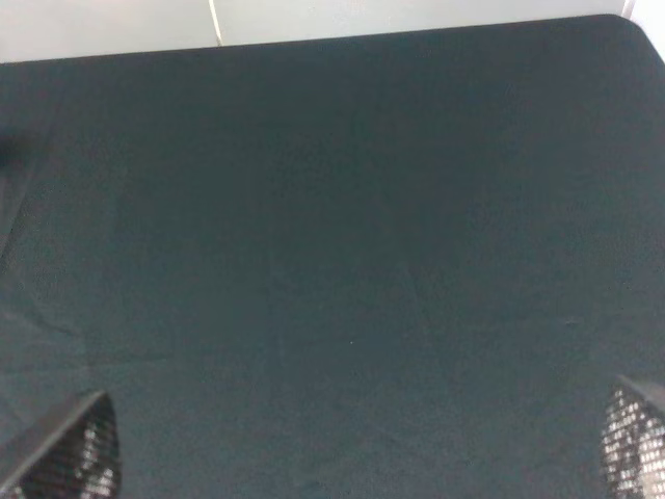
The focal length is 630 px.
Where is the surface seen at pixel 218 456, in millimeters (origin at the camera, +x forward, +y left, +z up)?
(376, 68, -122)

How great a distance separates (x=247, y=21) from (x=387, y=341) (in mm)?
407

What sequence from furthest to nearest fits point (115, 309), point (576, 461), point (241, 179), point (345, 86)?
1. point (345, 86)
2. point (241, 179)
3. point (115, 309)
4. point (576, 461)

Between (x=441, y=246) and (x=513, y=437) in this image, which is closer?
(x=513, y=437)

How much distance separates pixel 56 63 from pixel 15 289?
29.0 centimetres

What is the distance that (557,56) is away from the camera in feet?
2.051

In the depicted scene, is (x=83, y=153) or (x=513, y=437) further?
(x=83, y=153)

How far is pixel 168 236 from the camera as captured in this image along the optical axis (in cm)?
48.9

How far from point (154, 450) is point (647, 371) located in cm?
30.7

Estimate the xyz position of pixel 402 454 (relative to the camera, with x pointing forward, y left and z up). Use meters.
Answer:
(0.372, -0.040, -0.120)

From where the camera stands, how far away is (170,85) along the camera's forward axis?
24.26 inches

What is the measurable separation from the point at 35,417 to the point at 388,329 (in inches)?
9.00

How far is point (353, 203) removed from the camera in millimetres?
506

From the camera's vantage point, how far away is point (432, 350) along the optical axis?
1.364 feet

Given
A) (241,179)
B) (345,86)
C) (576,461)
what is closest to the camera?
(576,461)

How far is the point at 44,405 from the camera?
1.311 feet

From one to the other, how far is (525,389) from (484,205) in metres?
0.160

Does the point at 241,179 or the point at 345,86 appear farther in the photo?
the point at 345,86

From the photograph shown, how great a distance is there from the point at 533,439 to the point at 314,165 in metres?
0.278

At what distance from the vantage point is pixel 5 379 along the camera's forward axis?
0.411m

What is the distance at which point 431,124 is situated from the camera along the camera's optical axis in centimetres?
56.7

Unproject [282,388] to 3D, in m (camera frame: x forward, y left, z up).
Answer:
(0.403, 0.033, -0.088)

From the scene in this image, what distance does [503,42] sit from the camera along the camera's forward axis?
64.5 centimetres
